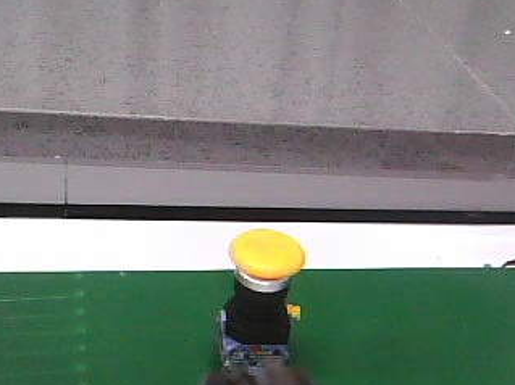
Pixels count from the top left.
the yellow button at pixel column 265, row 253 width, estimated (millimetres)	37
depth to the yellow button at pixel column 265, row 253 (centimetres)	39
